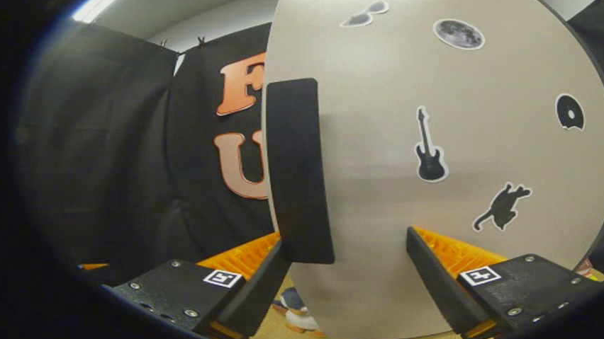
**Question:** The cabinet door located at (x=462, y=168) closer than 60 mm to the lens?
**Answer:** no

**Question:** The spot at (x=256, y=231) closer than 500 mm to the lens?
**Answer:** no

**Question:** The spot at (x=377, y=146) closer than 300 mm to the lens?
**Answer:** yes

